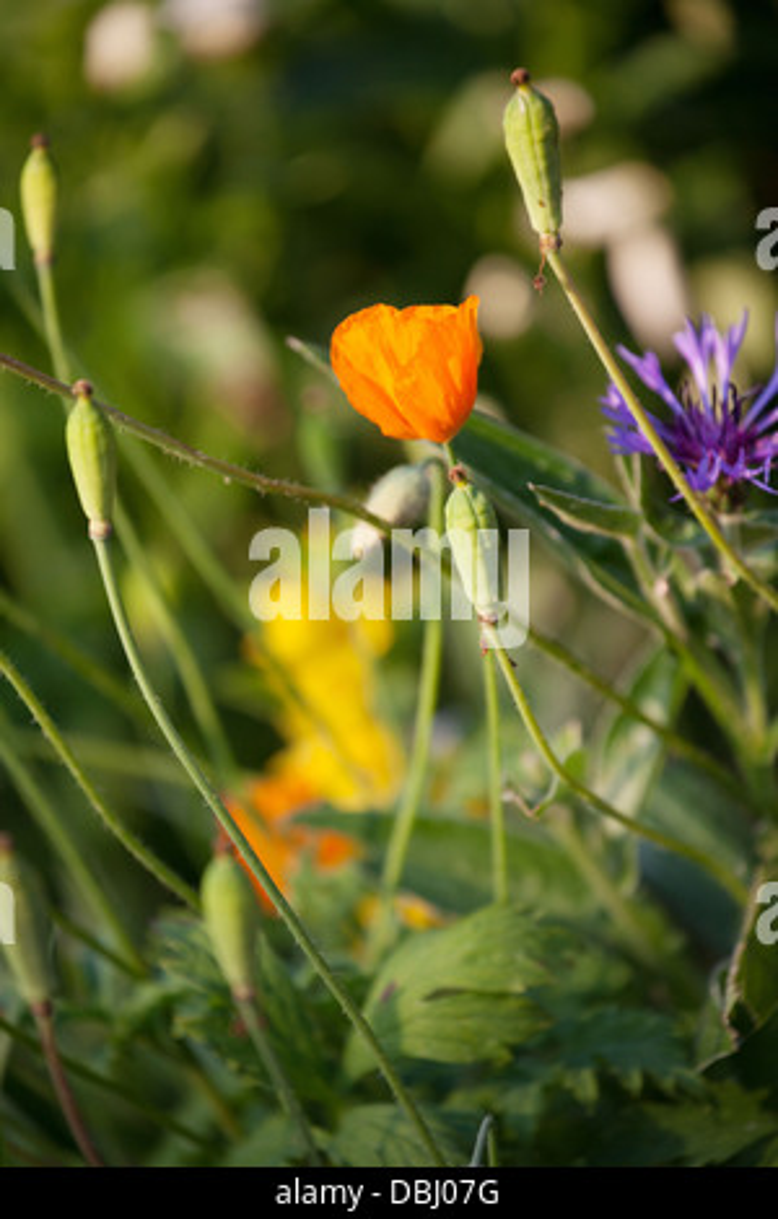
Q: Does a 30 millimetres opening suffice to grasp the orange poppy flower seen at (411, 366) across its width? Return a boolean.
A: true
Q: How long does the pointed seed pod seen at (535, 156) measure from end to end?
A: 23 millimetres
Q: What's the depth to the orange poppy flower seen at (411, 366)?
A: 284 millimetres
Q: Please work out how wide the pointed seed pod seen at (535, 156) is.
A: 6 millimetres
Q: Estimate depth: the pointed seed pod seen at (535, 156).
A: 282 millimetres
